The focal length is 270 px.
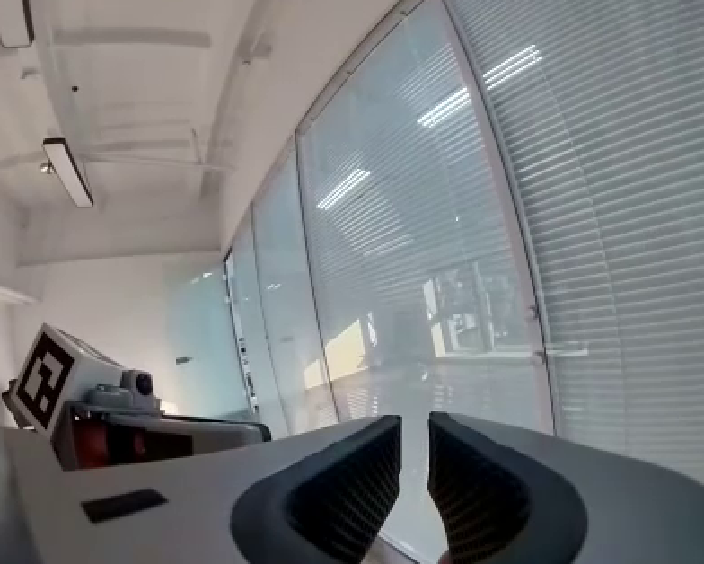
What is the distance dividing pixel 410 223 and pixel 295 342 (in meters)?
1.233

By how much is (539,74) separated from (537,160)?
0.744 feet

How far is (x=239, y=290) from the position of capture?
10.683 ft

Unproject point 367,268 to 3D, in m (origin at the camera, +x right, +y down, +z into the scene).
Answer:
(0.059, -0.053, 1.068)

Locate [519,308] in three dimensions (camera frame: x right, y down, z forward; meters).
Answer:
(0.395, 0.064, 0.558)

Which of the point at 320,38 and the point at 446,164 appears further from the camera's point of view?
the point at 320,38

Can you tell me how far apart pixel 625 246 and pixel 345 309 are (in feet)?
3.434

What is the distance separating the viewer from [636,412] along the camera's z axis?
1.105 feet

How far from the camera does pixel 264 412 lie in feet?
9.851

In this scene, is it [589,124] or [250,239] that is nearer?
[589,124]

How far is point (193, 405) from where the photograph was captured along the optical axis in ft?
11.754

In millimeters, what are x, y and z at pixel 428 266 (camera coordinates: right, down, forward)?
(231, -47, 803)

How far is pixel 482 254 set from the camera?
0.638 m

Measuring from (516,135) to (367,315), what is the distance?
2.688ft

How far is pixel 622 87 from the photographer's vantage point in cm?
30.4

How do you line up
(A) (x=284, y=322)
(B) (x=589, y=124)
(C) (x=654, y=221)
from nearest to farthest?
(C) (x=654, y=221), (B) (x=589, y=124), (A) (x=284, y=322)

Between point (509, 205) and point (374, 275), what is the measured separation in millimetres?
581

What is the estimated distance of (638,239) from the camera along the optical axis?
0.336 m

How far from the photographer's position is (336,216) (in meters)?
1.231

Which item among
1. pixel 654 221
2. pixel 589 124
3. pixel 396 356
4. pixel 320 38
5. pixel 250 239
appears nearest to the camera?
pixel 654 221

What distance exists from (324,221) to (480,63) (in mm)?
947

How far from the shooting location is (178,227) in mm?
4008

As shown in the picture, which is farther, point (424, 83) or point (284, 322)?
point (284, 322)
